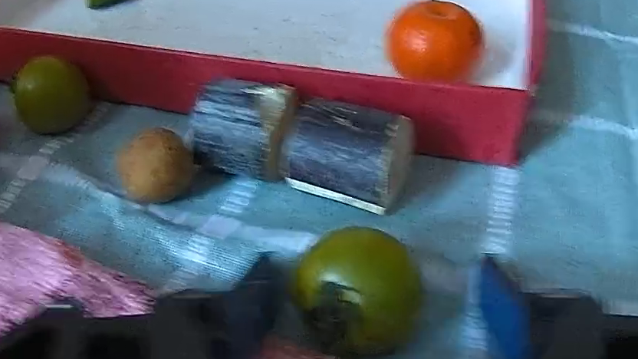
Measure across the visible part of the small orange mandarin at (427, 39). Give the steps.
Physical span ≈ 4.2 cm
Edge pixels: (386, 37), (482, 43)
Apparent span = √((482 - 386)² + (43 - 37)²) = 96 px
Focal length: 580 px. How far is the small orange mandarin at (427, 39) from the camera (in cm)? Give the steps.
Distance = focal length · physical span / apparent span = 580 · 4.2 / 96 = 25.4 cm
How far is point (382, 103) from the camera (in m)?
0.206
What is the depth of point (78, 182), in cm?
19.4
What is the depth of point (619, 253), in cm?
17.8
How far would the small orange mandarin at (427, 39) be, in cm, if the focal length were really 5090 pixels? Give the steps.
Distance = focal length · physical span / apparent span = 5090 · 4.2 / 96 = 222.7 cm
